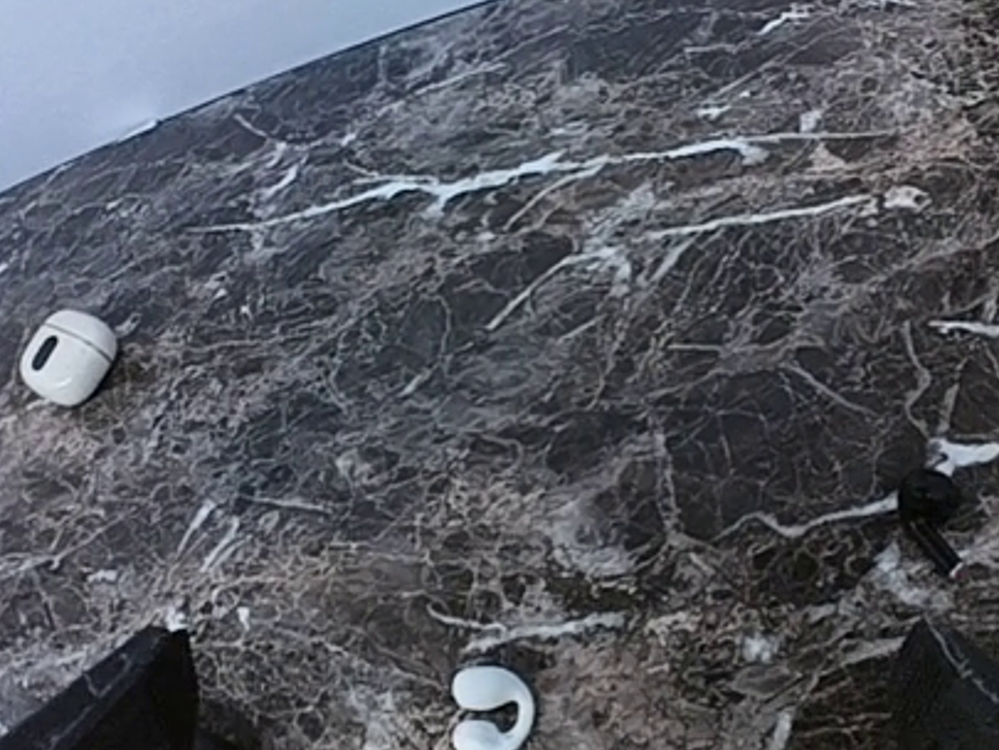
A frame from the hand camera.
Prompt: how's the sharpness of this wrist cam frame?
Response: a bit soft and blurry

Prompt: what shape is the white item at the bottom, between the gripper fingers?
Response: It's curved like a hook or a letter C, with rounded ends.

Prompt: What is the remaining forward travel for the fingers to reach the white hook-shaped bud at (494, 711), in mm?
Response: 77

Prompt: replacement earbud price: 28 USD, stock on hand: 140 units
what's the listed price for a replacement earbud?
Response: The replacement earbud is listed at 28 USD.

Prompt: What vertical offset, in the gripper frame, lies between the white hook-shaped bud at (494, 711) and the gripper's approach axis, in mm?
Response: 120 down

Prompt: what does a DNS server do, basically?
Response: turns domain names into IP addresses

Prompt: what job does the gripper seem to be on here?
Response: probably picking up or sorting earbuds

